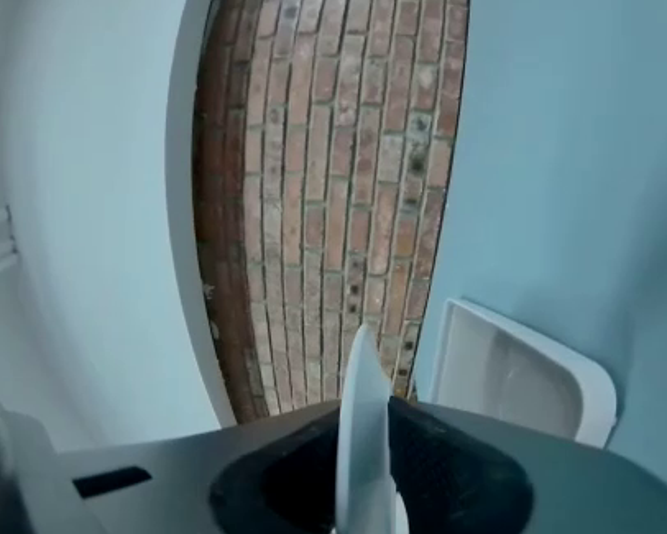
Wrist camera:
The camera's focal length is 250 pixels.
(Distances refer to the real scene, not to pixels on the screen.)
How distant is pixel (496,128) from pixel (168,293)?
84.5 cm.
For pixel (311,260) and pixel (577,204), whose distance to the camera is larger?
Pixel (311,260).
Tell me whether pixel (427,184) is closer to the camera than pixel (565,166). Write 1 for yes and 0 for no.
0
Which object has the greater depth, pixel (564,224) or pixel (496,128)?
Pixel (496,128).
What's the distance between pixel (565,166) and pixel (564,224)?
5.3 cm.
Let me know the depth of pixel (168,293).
66.4 cm.
